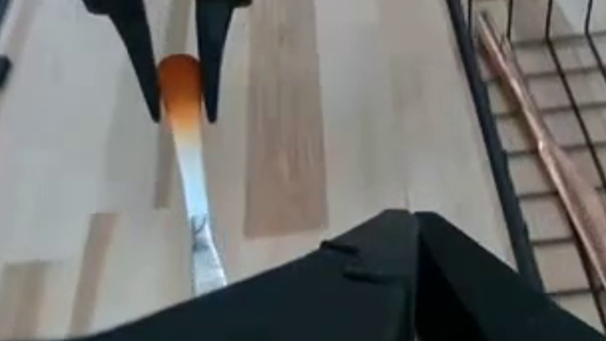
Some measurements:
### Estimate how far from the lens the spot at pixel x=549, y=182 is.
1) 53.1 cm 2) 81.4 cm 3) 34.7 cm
3

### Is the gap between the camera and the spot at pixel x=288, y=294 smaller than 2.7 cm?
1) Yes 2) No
2

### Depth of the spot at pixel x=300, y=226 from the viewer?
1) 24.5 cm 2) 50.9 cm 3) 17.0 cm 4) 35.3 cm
4

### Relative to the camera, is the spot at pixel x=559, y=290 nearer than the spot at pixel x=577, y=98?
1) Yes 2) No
1

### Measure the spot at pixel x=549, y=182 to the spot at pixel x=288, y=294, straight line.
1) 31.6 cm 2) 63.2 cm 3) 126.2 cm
1

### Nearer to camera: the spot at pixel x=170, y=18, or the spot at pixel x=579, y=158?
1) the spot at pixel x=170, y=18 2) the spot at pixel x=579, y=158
2

